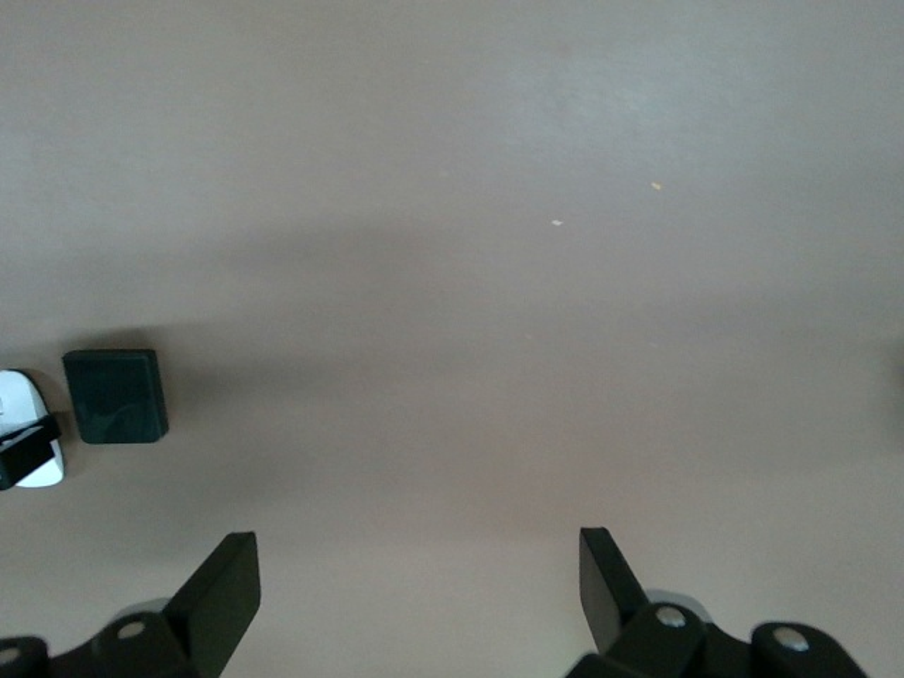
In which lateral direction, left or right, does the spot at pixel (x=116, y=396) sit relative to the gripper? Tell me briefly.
left
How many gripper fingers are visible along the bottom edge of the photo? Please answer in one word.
Two
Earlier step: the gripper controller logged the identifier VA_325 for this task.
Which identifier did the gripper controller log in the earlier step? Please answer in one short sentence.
The gripper controller logged the identifier VA_325.
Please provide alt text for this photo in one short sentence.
A robot gripper faces a plain greyish surface with a dark square block and a partly visible white and black object at the left.
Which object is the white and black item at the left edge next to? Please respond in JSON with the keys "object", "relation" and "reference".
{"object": "white and black item", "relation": "next to", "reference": "dark square block"}
